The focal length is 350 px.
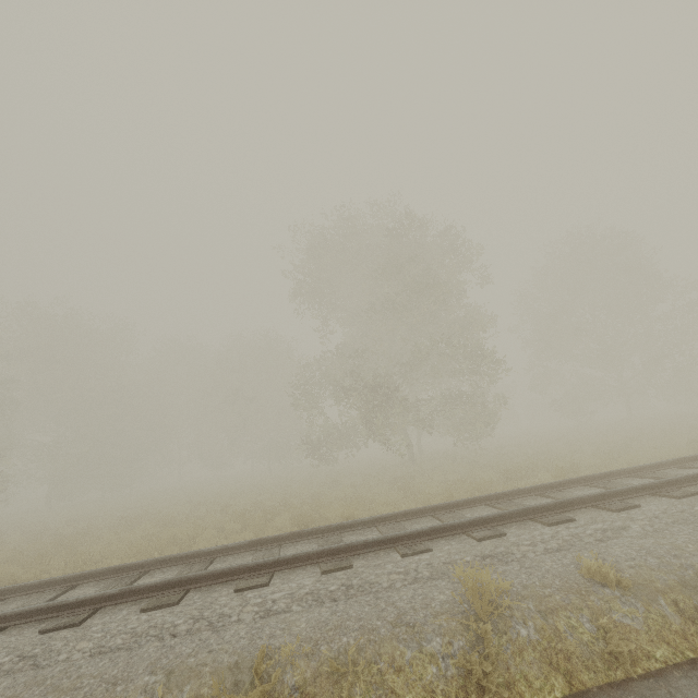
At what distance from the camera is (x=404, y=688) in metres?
3.25

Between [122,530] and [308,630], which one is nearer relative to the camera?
[308,630]

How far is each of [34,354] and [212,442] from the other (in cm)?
1937

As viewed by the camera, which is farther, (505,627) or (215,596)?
(215,596)

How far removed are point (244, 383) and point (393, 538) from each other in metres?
30.9

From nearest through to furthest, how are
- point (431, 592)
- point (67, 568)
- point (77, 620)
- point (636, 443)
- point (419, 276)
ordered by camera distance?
point (431, 592) < point (77, 620) < point (67, 568) < point (636, 443) < point (419, 276)

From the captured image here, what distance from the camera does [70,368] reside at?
98.5ft

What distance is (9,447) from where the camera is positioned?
81.7ft

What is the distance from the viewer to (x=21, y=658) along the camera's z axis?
162 inches

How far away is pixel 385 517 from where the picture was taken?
23.7ft

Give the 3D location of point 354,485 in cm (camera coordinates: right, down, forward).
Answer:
(26, 604, 1540)

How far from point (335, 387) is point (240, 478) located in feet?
64.7

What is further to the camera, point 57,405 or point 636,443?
point 57,405

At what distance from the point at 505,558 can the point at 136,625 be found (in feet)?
16.2

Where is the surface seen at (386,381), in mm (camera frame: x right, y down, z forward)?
(1920, 1642, 17812)

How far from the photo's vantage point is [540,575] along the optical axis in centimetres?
434

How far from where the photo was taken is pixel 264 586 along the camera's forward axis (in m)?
4.93

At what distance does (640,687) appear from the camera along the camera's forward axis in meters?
3.17

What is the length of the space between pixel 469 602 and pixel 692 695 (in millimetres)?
1877

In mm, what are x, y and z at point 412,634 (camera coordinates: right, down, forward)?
(667, 2983, 3650)

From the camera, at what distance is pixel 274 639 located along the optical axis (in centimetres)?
383

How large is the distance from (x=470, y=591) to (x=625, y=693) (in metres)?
1.44

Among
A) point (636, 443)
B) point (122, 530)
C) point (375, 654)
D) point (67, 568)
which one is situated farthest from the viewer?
point (636, 443)
